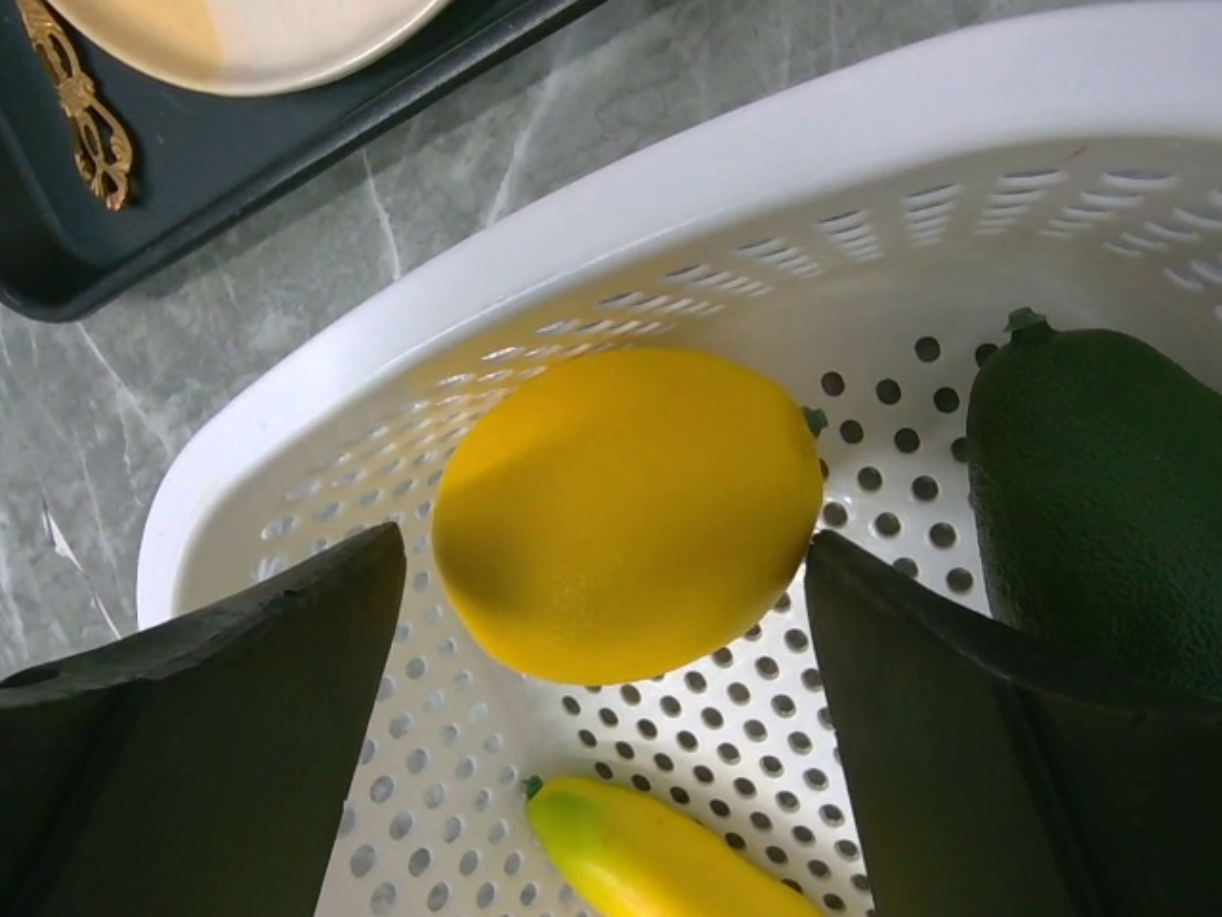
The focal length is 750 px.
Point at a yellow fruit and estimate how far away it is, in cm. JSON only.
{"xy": [631, 505], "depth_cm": 13.0}
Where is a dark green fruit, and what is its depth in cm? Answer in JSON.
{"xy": [1093, 434], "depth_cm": 11.9}
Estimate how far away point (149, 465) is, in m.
0.269
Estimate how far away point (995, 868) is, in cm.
7.3
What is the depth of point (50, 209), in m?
0.243
